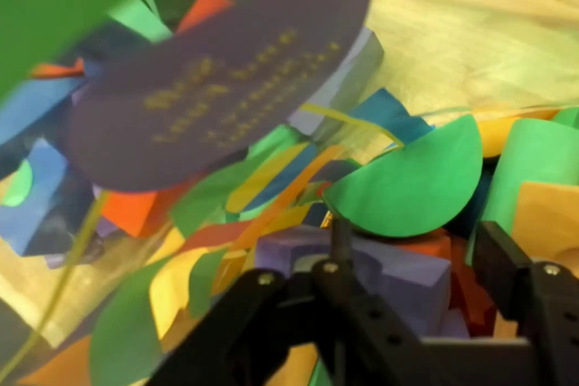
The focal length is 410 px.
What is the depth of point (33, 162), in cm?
27.3
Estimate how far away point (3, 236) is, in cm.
27.8
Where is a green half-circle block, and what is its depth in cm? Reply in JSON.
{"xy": [21, 184], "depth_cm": 27.5}
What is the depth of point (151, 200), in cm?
24.0
